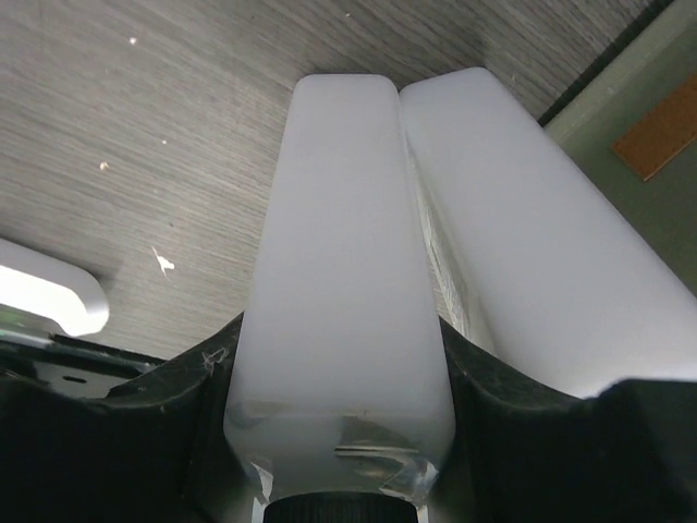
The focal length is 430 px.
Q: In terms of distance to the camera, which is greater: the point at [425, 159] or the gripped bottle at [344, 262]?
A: point at [425, 159]
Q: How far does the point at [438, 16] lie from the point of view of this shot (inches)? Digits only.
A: 7.0
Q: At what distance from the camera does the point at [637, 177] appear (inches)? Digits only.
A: 7.3
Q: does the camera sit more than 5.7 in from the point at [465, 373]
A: No.
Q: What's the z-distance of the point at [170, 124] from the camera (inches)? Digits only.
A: 7.8
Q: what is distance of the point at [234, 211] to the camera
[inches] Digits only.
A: 9.3
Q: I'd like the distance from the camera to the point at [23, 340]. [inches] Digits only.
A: 11.5
